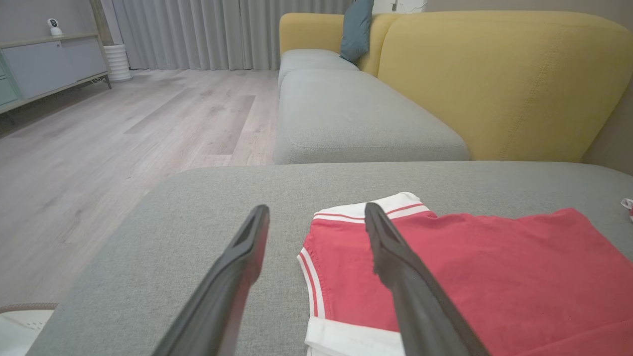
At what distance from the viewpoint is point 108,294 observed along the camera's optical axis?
25.0 cm

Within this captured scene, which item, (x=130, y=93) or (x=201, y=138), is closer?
(x=201, y=138)

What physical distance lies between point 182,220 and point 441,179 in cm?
43.6

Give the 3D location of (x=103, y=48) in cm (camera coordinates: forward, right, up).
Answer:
(228.7, -203.3, 123.5)

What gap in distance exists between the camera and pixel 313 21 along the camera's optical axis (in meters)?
2.462

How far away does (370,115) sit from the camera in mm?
777

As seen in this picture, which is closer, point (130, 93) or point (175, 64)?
point (130, 93)

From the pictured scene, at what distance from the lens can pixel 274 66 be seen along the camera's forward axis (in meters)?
3.513

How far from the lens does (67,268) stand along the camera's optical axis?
0.679 metres

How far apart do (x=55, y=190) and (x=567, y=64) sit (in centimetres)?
177.5

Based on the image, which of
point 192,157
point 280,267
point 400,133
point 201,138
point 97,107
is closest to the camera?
point 280,267

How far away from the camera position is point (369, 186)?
41.9cm

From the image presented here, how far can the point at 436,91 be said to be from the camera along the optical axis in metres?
0.943

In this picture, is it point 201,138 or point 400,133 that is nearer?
point 400,133

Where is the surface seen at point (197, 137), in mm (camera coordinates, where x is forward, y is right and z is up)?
(1482, -717, 245)

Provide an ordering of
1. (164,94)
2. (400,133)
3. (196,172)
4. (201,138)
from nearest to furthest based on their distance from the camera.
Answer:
(196,172), (400,133), (201,138), (164,94)

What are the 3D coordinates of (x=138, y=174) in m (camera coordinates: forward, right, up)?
(1.120, -0.825, 0.017)

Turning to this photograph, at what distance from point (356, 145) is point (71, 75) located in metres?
2.560

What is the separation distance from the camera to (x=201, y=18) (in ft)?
10.233

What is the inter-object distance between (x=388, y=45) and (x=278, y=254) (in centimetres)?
149.5

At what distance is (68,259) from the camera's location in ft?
2.304

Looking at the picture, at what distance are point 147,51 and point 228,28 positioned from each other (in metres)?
1.140

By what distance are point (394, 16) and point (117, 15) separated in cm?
346.4
